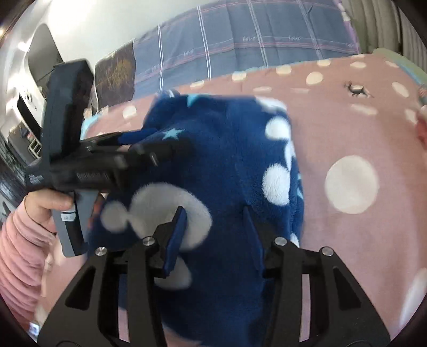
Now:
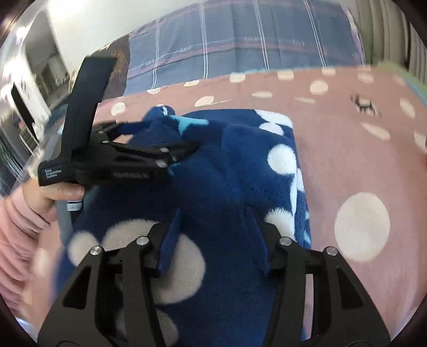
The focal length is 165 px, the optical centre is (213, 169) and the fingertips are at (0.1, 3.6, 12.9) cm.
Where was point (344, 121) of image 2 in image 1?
[337, 105]
